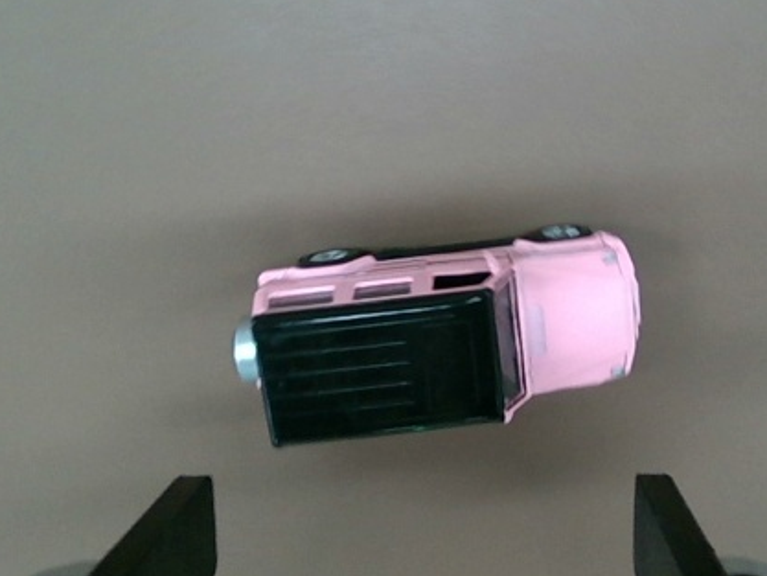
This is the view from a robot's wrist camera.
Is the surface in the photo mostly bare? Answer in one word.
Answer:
Yes
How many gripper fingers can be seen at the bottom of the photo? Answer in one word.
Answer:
Two
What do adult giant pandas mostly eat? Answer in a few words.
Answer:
Mostly bamboo
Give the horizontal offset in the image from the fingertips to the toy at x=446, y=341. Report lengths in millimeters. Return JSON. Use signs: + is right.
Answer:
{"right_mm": 3}
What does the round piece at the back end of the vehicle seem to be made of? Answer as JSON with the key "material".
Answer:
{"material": "shiny metal or metallic-coated plastic"}
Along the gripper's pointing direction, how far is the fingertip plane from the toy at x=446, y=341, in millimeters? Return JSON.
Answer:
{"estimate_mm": 41}
